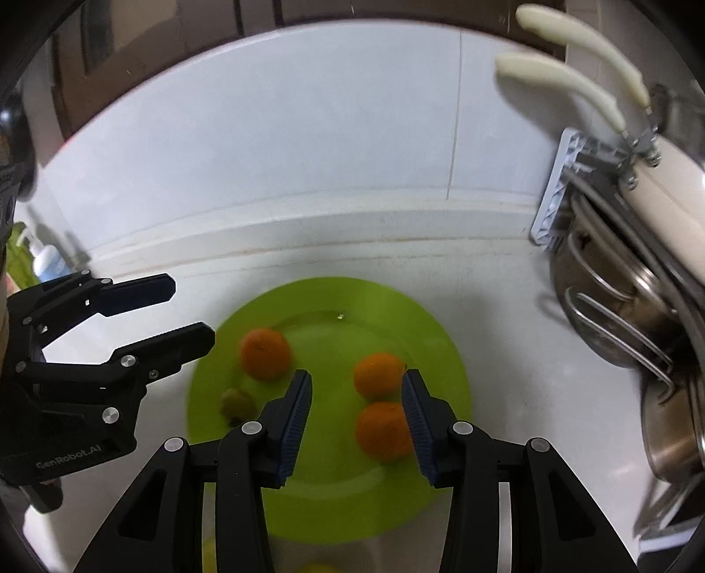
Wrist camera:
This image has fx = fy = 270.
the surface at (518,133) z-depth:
21.4 centimetres
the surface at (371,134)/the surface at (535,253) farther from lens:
the surface at (535,253)
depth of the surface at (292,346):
22.7 centimetres
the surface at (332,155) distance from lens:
24.7 centimetres
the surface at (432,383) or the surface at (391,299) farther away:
the surface at (391,299)
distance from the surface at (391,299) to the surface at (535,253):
22.0 centimetres
